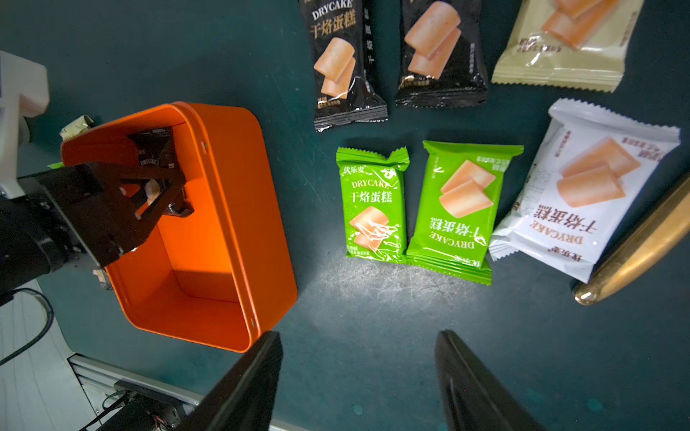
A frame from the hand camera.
Question: What is the vertical displacement of the black cookie packet at column 151, row 154 from the gripper axis in the gripper's own frame?
Answer: up by 2.8 cm

Question: What distance along the pointing axis separates the jaws from the brass-coloured handle at column 634, row 242?
Answer: approximately 5.1 cm

Question: How much further along its pointing direction must the tool tip go to reach the level of the black cookie packet at column 151, row 154?
Answer: approximately 17.6 cm

Question: Relative to the TCP, is the brass-coloured handle at column 634, row 242 off to the right? Write 1 for yes and 0 for no.
Answer: 1

